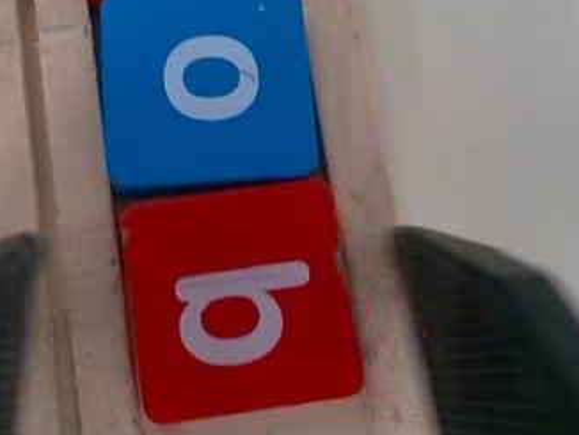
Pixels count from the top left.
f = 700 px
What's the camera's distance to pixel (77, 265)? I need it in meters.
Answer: Estimated at 0.103 m.
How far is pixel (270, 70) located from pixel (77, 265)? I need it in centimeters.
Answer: Best guess: 4.2 cm.
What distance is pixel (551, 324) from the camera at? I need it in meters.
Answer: It's 0.077 m away.
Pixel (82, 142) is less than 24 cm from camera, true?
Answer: Yes
